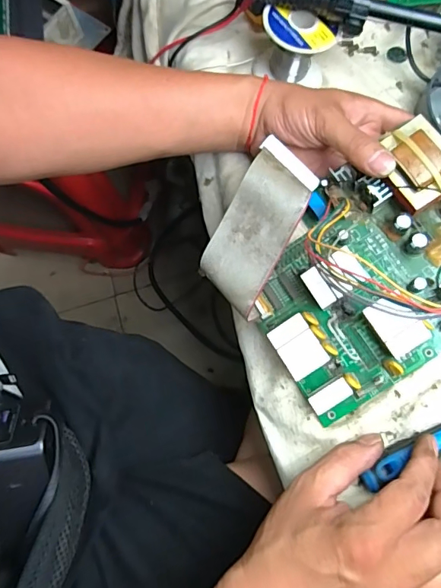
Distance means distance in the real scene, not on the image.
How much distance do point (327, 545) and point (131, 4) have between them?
53.4 cm

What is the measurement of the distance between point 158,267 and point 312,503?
80.2cm

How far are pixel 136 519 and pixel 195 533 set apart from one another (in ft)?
0.181

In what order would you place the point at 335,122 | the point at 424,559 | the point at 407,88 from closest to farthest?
the point at 424,559 < the point at 335,122 < the point at 407,88

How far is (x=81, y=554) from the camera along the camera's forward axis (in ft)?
1.309

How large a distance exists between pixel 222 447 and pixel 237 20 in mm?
427

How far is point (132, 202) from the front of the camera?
36.62 inches

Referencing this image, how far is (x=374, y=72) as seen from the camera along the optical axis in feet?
1.309

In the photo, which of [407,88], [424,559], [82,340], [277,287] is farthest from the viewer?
[82,340]

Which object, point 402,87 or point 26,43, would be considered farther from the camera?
point 402,87

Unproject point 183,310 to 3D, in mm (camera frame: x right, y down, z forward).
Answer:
(-83, 32, 1041)

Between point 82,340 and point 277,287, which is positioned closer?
point 277,287

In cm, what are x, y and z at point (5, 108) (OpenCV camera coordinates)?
(-13.6, -11.9, 27.6)

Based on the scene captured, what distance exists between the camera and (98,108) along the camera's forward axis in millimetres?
301

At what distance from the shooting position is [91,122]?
304 millimetres

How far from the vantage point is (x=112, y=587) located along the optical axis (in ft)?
1.257

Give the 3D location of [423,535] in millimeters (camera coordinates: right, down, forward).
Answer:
(119, 139, 274)

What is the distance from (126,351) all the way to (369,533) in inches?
11.35

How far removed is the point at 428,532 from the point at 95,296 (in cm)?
88.3

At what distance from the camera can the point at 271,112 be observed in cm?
33.7

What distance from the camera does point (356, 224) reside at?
34.4cm

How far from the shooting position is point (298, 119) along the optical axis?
32.2 cm

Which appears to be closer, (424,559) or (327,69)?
(424,559)
